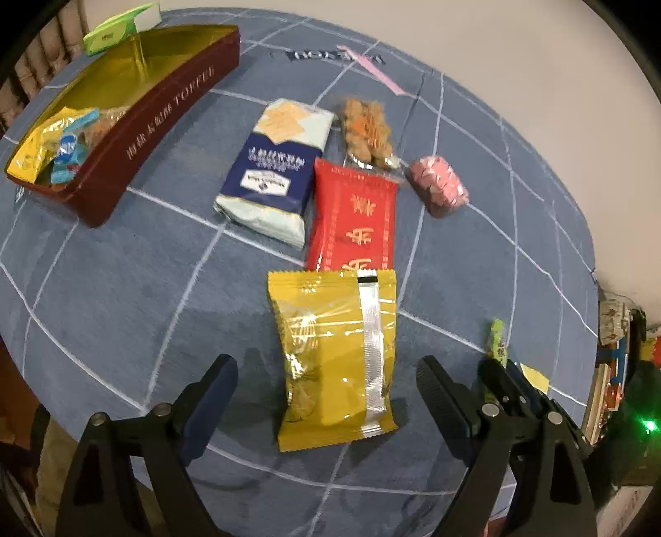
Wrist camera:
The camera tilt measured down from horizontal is 68°.
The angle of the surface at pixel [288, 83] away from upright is 90°.
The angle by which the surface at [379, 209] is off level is 7°.
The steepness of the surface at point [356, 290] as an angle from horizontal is 6°.
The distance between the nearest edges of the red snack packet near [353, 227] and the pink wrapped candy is 0.029 meters.
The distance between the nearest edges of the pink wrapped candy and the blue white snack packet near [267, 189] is 0.070 meters.
